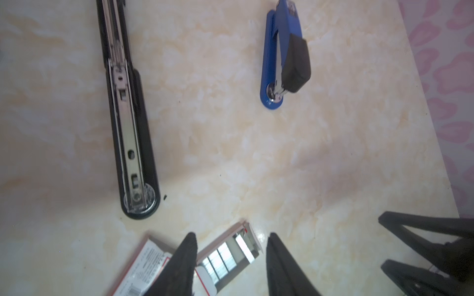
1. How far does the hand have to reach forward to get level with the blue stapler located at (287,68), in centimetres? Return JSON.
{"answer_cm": 15.8}
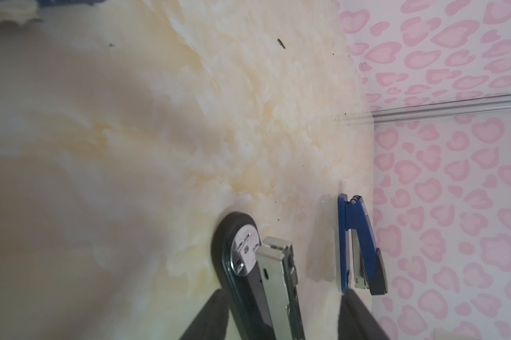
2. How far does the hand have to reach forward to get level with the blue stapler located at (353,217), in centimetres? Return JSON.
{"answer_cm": 23.2}
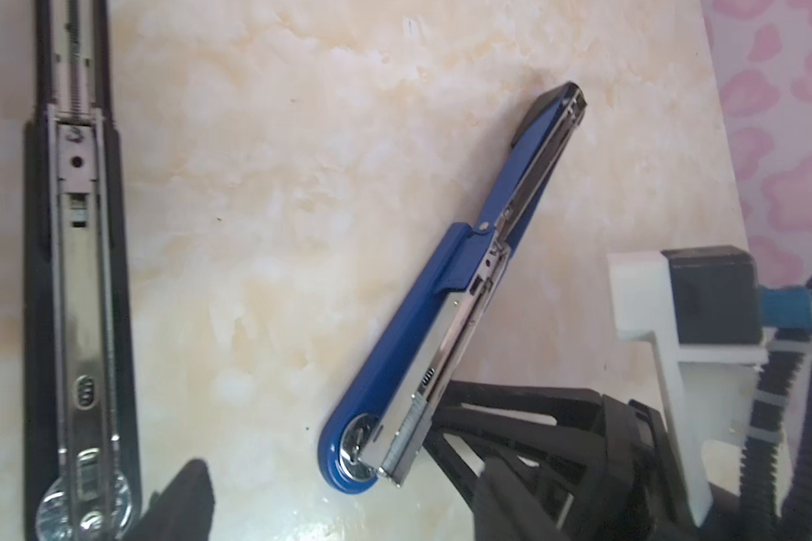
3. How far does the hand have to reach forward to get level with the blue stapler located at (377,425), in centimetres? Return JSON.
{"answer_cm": 9.1}
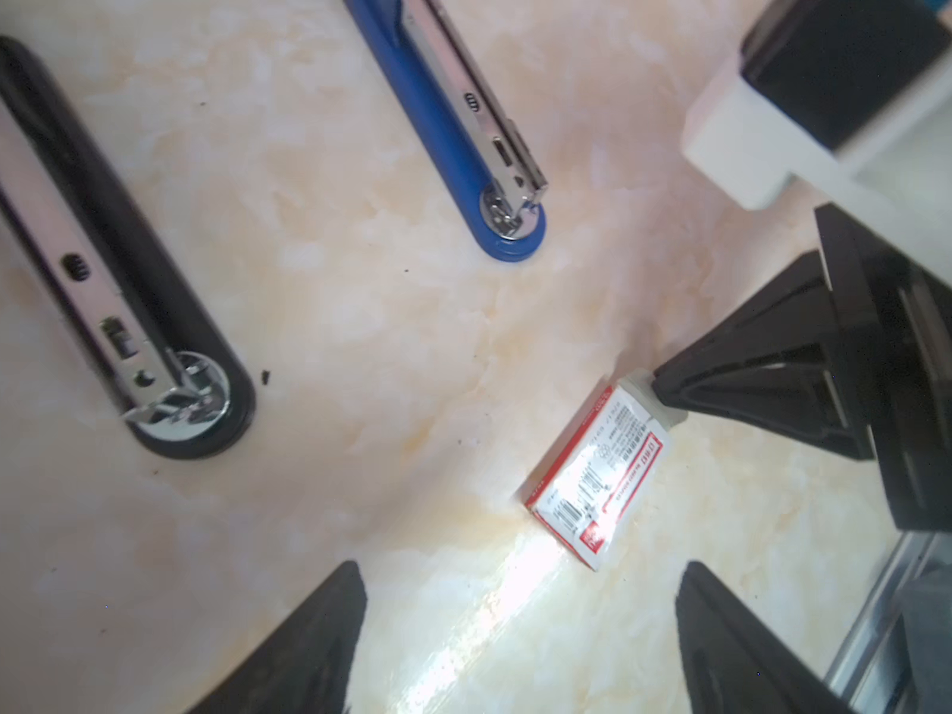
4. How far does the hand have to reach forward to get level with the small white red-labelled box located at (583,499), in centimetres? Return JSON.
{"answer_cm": 7.2}
